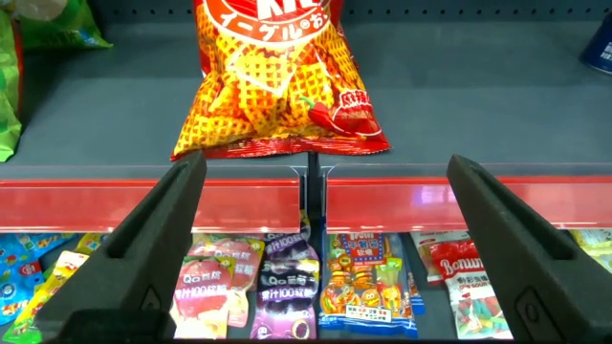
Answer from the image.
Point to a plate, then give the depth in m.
plate not found
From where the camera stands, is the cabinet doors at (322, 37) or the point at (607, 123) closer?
not in frame
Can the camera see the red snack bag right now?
yes
